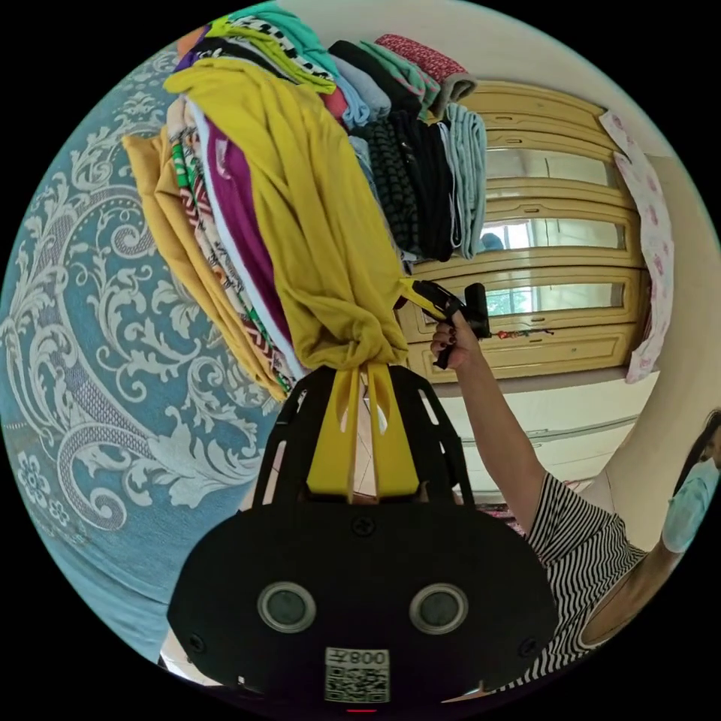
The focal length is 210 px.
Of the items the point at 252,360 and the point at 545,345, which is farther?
the point at 545,345

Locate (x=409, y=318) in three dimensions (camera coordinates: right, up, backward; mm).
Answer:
(407, 411, -1743)

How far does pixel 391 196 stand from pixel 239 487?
2.509 ft

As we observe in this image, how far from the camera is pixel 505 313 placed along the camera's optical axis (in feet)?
4.535

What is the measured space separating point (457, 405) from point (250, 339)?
1941 millimetres

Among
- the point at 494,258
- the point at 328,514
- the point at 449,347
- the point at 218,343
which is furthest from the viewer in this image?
the point at 494,258

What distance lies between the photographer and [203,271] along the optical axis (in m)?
0.170

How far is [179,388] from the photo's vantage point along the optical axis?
162mm

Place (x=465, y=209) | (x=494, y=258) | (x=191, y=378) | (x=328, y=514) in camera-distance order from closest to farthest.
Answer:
(x=328, y=514) < (x=191, y=378) < (x=465, y=209) < (x=494, y=258)

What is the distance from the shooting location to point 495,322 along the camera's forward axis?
1434mm

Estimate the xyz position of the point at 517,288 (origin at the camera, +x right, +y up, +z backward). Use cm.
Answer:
(115.2, 57.1, -124.5)

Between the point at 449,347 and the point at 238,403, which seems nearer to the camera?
the point at 238,403

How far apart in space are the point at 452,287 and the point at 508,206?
73.9 centimetres

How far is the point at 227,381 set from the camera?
21.3 centimetres

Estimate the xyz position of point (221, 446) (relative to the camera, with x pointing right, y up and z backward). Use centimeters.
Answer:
(-15.5, -8.8, -19.1)

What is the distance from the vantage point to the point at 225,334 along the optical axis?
0.211 meters

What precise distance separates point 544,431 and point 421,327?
1.781 meters

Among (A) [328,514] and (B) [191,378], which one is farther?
(B) [191,378]

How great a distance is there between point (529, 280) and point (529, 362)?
67.0 cm

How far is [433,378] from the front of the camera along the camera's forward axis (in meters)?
1.909

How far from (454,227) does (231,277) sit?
2.043 feet

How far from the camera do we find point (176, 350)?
0.162m

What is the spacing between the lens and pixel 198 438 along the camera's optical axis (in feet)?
0.558
